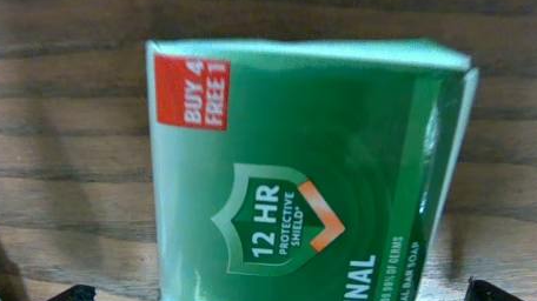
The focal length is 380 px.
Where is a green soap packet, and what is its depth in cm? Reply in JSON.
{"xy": [309, 131], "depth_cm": 6.2}
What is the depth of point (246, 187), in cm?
6.5
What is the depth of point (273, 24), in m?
0.083
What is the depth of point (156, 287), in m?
0.108
